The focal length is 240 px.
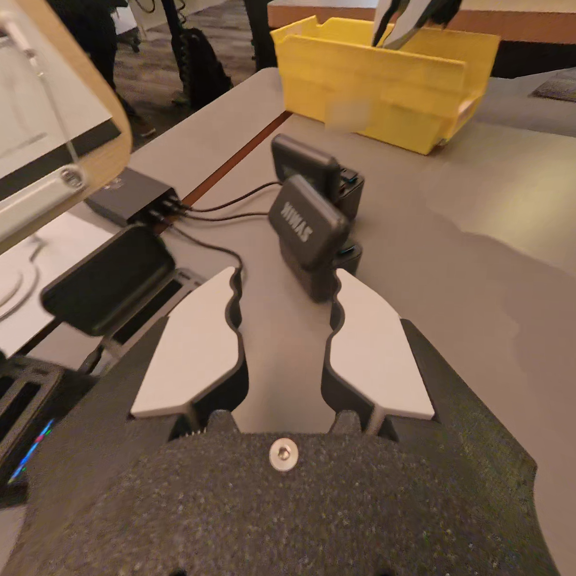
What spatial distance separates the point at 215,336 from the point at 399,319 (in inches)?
2.66

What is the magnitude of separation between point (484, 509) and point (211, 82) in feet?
8.489

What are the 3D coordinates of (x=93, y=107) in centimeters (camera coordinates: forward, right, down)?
(18.1, -14.6, -13.5)

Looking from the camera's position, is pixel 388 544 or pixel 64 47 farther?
pixel 64 47

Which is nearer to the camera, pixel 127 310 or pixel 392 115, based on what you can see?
pixel 127 310

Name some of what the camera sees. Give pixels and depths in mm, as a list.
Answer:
- grey table (436, 280): 230 mm

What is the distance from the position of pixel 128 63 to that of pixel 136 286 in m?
4.189

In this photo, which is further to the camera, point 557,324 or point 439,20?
point 439,20

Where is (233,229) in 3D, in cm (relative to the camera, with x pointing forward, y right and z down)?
(28.3, -6.3, -6.8)

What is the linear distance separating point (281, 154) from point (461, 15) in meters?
0.464

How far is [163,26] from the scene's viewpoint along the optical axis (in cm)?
371.4

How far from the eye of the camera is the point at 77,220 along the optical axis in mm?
301

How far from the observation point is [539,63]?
1.342 feet

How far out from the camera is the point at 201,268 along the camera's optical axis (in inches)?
10.00

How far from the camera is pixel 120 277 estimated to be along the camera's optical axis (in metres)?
0.170

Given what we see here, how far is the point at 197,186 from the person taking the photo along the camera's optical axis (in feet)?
1.093

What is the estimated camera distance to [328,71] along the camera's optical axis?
0.345 meters

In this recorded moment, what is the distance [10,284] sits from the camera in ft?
0.786
